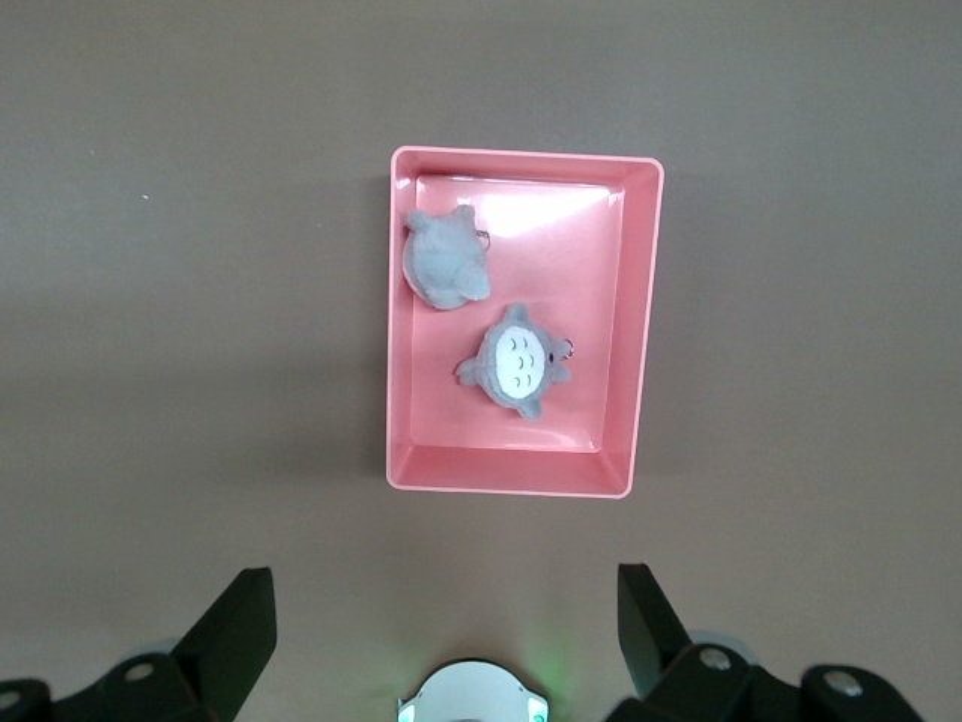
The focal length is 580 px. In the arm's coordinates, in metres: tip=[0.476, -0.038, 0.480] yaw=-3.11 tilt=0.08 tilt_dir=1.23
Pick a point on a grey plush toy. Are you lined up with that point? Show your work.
Grey plush toy: pixel (516, 364)
Going straight down, the gripper lands at: (481, 341)
Error right in the image: about 0.034 m
Error up in the image: about -0.020 m
Image right, in the arm's axes = (cos(yaw), sin(yaw)) = (cos(-3.11), sin(-3.11)) = (-1.000, -0.032)
Image up, in the arm's axes = (-sin(yaw), cos(yaw)) = (0.032, -1.000)
Move = error right * image right + error up * image up = 0.034 * (-1.000, -0.032) + (-0.020) * (0.032, -1.000) = (-0.035, 0.019) m
Goal = tip + move = (0.476, -0.038) + (-0.035, 0.019) = (0.441, -0.019) m
Distance to move = sqrt((-0.035)^2 + 0.019^2) = 0.040 m
Lined up (within 0.02 m)? 0.040 >= 0.02, so no
